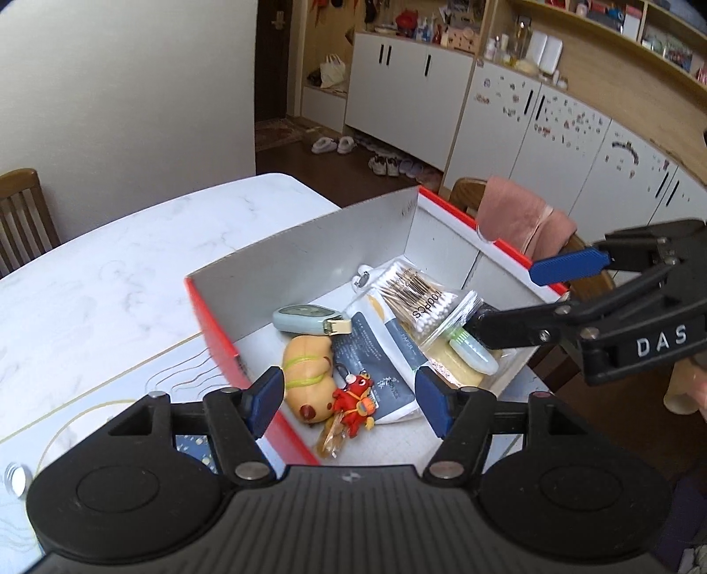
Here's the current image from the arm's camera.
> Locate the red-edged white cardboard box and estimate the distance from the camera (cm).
[305, 264], 32.8 centimetres
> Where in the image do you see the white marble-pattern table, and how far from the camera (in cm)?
[110, 264], 37.8 centimetres
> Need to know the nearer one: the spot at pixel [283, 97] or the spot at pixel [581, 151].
The spot at pixel [581, 151]
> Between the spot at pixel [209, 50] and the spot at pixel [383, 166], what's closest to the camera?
The spot at pixel [209, 50]
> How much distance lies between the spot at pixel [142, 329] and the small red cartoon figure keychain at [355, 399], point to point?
25.1 centimetres
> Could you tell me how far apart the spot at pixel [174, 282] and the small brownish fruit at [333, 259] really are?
Not in view
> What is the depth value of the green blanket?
Not found
